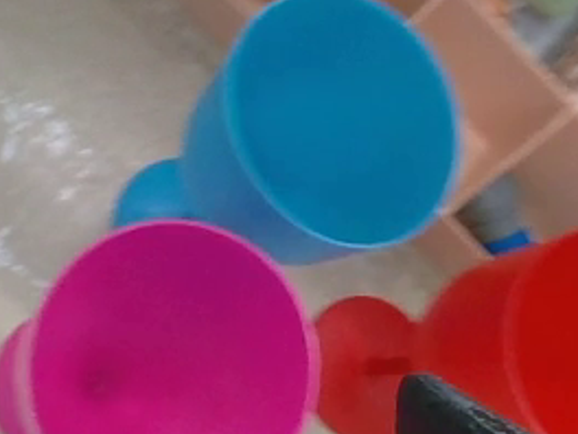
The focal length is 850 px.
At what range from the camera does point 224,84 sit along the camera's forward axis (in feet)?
0.848

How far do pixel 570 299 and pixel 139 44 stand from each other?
9.31 inches

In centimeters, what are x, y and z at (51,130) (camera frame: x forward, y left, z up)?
(40.0, 11.4, 4.2)

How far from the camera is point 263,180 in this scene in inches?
14.27

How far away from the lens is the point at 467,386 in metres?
0.296

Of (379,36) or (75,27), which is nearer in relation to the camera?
(379,36)

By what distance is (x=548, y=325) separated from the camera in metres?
0.351

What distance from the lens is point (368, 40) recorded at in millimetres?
295

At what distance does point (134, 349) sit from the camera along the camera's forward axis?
318mm

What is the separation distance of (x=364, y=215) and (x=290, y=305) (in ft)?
0.211

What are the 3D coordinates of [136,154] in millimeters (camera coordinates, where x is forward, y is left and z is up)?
(415, 75, 31)

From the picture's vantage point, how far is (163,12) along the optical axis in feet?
1.440

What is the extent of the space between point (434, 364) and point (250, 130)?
0.380ft

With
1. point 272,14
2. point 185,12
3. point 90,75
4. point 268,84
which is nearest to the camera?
point 272,14

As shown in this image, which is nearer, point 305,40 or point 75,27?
point 305,40

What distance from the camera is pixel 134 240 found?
0.239 metres

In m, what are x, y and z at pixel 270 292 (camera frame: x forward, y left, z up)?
(0.256, 0.006, -0.023)

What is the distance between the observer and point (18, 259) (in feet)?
1.247

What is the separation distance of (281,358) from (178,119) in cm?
20.0

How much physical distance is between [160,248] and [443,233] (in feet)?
0.717

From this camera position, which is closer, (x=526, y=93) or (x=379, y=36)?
(x=379, y=36)

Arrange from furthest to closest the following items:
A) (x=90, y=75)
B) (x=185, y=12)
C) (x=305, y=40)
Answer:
1. (x=185, y=12)
2. (x=90, y=75)
3. (x=305, y=40)

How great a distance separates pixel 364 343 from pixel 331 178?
0.128 m
